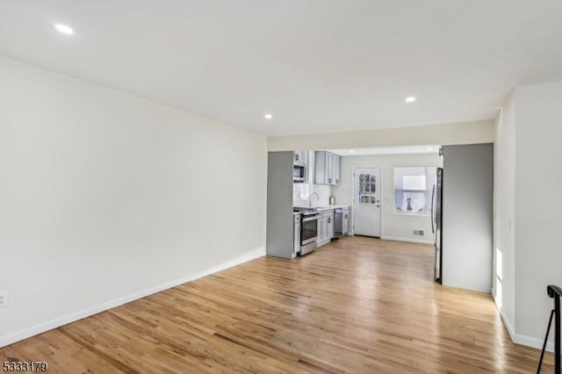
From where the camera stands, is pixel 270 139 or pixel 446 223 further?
pixel 270 139

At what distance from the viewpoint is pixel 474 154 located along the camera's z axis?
4000mm

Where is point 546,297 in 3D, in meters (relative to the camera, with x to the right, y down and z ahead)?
(2.42, 1.00, 2.52)

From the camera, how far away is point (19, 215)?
2.46 meters

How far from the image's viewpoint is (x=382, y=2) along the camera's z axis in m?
1.54

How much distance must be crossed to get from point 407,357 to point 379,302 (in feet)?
3.82

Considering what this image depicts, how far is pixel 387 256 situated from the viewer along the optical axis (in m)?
5.89

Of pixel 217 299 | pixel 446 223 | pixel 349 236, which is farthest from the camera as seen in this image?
pixel 349 236

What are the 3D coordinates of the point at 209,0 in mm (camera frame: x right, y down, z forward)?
(-408, -1064, 1577)

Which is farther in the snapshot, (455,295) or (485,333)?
(455,295)

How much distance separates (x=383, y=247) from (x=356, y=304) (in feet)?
12.6

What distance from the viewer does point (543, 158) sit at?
255 centimetres

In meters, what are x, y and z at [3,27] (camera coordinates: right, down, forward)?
(-1.93, -1.11, 1.92)

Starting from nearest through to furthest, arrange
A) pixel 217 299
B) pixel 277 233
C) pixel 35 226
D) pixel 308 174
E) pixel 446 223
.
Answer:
pixel 35 226
pixel 217 299
pixel 446 223
pixel 277 233
pixel 308 174

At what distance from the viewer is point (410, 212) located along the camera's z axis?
7.67m

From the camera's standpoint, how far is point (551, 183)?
2.53 m

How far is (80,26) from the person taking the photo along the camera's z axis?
1.88m

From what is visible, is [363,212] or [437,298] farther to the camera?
[363,212]

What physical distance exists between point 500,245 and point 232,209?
386 centimetres

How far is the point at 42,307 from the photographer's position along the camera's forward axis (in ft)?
8.56

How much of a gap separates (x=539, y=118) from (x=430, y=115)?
136cm

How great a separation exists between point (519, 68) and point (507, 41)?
0.60m

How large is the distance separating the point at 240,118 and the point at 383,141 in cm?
241
